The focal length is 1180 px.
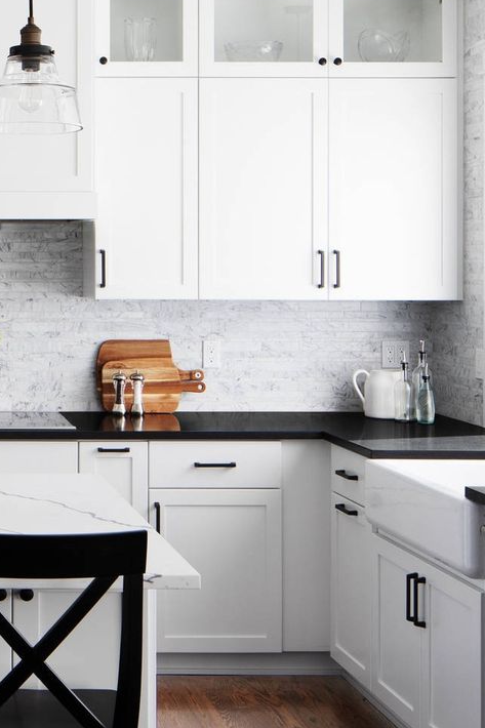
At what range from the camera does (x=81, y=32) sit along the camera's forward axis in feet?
14.2

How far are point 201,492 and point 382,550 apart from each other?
786mm

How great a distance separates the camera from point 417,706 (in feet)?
11.1

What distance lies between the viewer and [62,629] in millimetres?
1906

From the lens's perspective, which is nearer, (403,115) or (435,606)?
(435,606)

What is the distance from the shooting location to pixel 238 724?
3724 mm

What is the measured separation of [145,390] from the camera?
4.75m

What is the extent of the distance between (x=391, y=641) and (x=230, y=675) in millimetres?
890

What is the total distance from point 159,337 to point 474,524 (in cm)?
213

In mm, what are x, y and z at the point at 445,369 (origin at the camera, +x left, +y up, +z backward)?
(-816, -24, -4798)

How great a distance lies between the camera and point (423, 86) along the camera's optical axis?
4.53m

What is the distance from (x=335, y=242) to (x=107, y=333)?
1007 millimetres

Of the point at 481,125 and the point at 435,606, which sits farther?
the point at 481,125

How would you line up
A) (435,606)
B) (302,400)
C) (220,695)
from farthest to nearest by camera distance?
(302,400) → (220,695) → (435,606)

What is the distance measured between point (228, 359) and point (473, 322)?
101 centimetres

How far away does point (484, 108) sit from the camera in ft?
14.3

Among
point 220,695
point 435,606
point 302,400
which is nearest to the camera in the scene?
point 435,606

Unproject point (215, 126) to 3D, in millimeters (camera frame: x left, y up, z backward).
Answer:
(100, 883, -4465)

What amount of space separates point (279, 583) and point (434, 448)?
0.87 meters

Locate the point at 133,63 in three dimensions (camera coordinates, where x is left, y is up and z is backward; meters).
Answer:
(0.40, 1.11, -4.44)

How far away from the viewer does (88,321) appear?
481 cm

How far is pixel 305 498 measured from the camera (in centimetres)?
427
